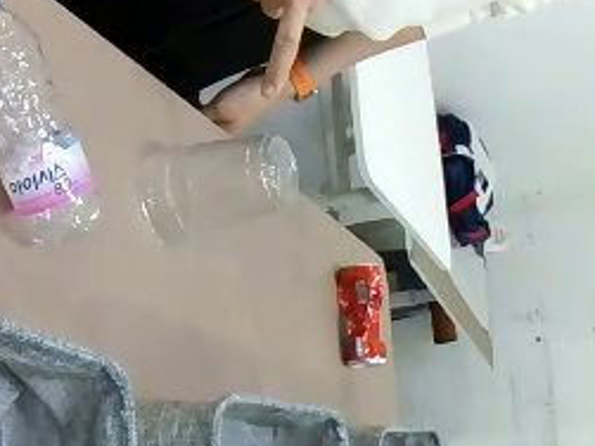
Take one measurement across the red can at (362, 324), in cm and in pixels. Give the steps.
Physical size: about 12.2 cm
Endpoints: (360, 266), (364, 363)
Size in the image = sqrt((364 - 360)^2 + (363 - 266)^2) = 97 px
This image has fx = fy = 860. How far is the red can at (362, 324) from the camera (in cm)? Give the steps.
Distance = focal length * physical size / size in the image = 860 * 12.2 / 97 = 108.2 cm
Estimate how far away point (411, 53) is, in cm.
175.1
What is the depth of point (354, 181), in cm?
136.3
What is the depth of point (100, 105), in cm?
62.5
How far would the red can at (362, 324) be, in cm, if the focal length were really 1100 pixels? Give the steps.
Distance = focal length * physical size / size in the image = 1100 * 12.2 / 97 = 138.4 cm
